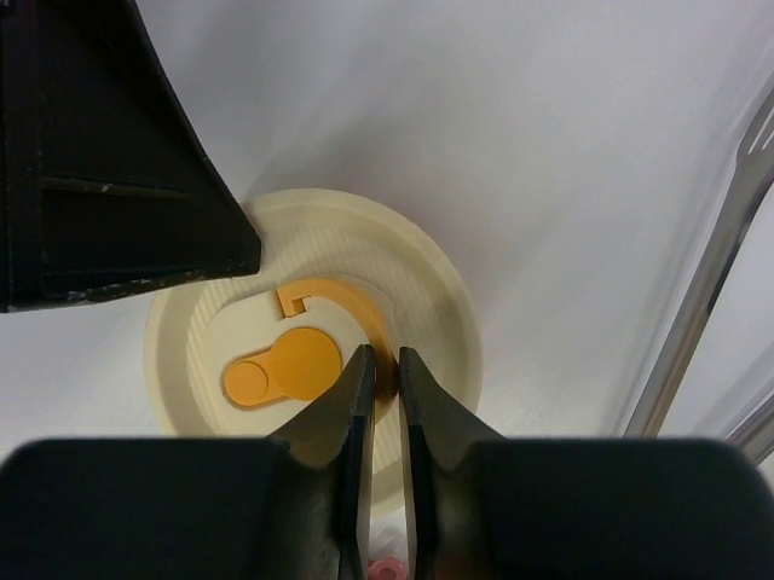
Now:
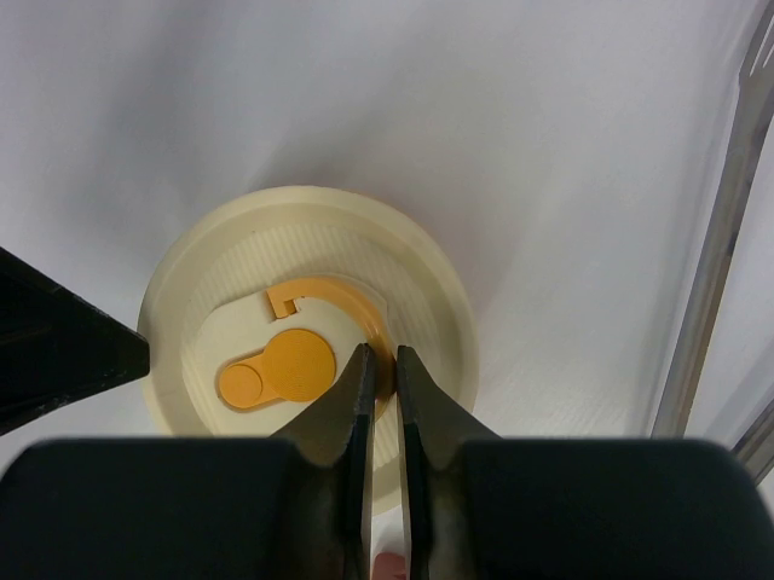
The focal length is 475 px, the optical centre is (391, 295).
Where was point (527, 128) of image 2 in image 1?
[540, 165]
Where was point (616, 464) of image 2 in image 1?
on the gripper
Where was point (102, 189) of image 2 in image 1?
hidden
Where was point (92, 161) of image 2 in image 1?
hidden
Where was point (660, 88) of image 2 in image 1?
[668, 149]
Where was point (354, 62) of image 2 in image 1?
[381, 69]
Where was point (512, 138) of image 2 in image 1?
[523, 172]
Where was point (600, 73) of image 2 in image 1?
[616, 124]
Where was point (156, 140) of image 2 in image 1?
hidden
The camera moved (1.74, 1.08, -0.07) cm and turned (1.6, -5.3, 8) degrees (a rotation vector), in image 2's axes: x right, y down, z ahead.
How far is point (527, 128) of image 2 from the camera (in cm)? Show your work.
Match in image 1: (540, 165)
Lens distortion: small
With the camera's turn undone = (540, 165) rotated by (-1.6, 5.3, -8) degrees = (569, 152)
Parallax in x = 569 - 527 = 42 px
Pixels from centre = 569 - 391 = 178 px
Depth = (focal length · move right - pixels from centre · move ahead) / parallax = (475 · 1.74 - 178 · (-0.07)) / 42 = (826.5 - (-12.46)) / 42 = 838.96 / 42 = 20.0 cm
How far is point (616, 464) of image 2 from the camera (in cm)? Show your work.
Match in image 1: it moves with the camera, so can't triangulate
Estimated depth ≈ 3.3 cm
